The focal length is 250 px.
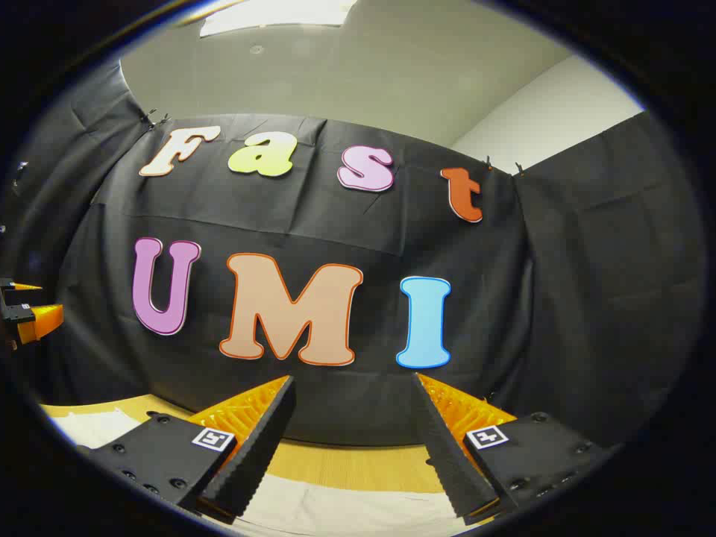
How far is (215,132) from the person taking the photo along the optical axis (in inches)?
28.45

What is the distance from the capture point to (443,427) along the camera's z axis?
0.082m

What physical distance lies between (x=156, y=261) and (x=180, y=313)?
0.205 meters

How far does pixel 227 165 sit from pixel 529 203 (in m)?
1.515

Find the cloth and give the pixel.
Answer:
(337, 511)

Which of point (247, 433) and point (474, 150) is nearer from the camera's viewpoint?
point (247, 433)

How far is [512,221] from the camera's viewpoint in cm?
105.3

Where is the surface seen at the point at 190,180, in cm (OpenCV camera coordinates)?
(-58.6, -36.0, 63.4)

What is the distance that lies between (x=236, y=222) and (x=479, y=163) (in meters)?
1.320

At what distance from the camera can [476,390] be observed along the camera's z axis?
672 mm

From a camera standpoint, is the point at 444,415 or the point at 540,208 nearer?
the point at 444,415

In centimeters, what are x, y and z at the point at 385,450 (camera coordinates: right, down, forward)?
(9.8, 67.9, 56.6)

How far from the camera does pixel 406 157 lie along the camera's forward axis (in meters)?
0.939

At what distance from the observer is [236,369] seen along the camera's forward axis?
53.5cm

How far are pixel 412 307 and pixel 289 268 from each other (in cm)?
38.5

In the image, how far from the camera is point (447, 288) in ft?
2.525

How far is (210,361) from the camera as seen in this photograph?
1.714 feet

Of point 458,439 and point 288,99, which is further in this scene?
point 288,99
